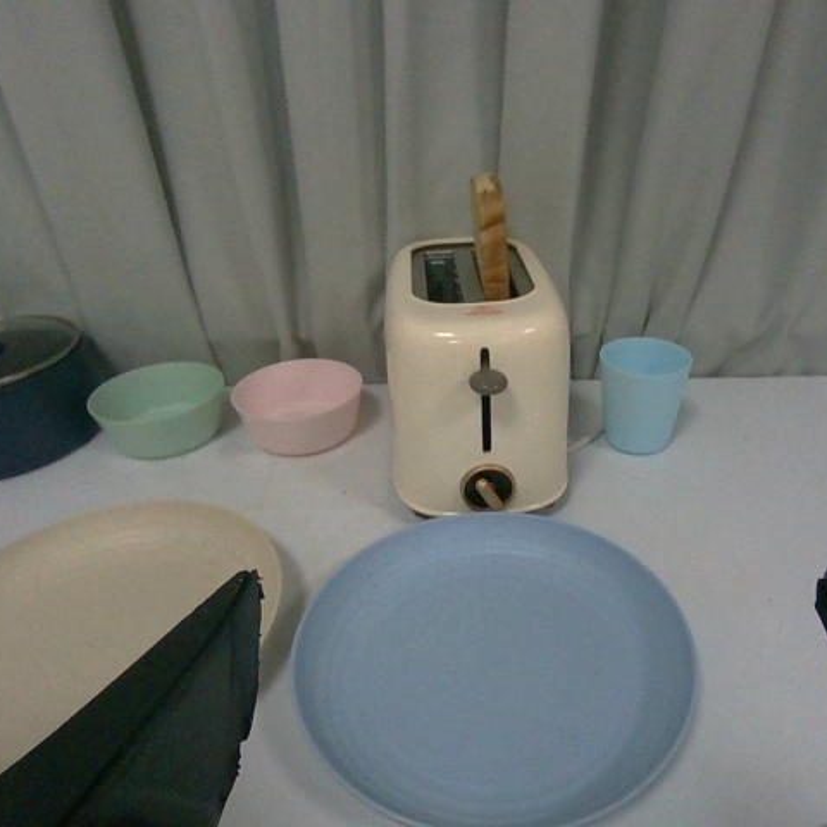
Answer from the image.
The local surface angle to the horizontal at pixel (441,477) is 87 degrees.
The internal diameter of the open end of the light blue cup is 78 millimeters.
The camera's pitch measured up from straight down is 60 degrees.
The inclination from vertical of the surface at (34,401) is 3 degrees.
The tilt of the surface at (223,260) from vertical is 3 degrees.
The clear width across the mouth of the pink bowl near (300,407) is 101 millimeters.
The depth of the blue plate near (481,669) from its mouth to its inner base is 20 millimeters.
